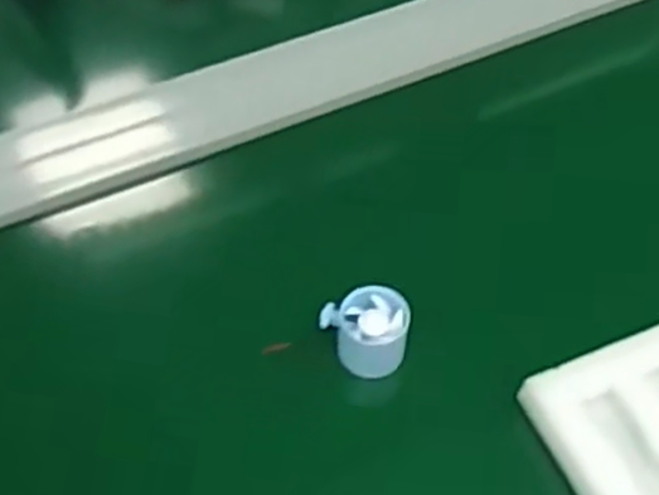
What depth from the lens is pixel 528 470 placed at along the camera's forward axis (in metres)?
0.678

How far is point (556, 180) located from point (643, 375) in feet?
1.497

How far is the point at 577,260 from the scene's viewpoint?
1.116 metres

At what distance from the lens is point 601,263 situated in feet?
3.694

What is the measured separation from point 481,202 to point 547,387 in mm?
457

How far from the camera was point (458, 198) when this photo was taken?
3.587 feet

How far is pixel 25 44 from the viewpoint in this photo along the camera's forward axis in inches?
46.07

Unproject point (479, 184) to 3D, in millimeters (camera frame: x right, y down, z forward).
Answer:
(189, -80, 1116)

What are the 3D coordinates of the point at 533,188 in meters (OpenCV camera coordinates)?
(0.257, -0.075, 1.113)

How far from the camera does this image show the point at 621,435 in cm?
66.0

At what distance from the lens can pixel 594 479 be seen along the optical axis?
2.091ft

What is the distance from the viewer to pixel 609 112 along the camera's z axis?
43.73 inches

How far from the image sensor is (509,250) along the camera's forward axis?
111.2cm

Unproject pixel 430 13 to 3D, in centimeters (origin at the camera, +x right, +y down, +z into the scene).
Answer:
(12.1, -28.3, 105.8)
